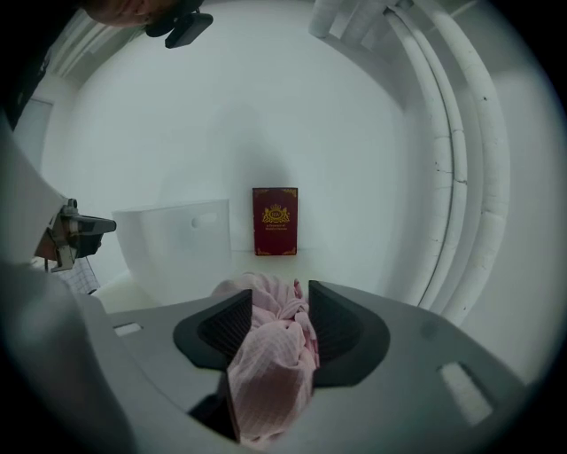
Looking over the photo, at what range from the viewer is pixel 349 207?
1.830 ft

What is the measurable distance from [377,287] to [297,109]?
103.4cm

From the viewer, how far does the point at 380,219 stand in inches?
22.92

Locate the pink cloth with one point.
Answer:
[271,363]

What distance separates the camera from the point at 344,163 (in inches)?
20.15

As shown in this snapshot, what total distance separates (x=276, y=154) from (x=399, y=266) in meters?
0.89

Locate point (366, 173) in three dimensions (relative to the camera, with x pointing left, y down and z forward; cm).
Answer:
(-37.5, -23.2, 52.7)

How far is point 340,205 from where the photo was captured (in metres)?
0.55

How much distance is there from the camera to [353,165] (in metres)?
0.52

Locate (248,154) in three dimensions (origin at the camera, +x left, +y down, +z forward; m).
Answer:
(0.138, -0.274, 0.480)

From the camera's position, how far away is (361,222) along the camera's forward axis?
0.58 m

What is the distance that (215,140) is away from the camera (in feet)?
1.49

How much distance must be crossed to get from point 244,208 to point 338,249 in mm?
461

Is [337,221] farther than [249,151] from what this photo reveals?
Yes

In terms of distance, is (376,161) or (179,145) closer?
(179,145)

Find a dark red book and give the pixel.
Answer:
[276,220]

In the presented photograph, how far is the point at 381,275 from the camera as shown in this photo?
655 mm

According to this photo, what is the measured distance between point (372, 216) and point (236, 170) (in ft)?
2.12
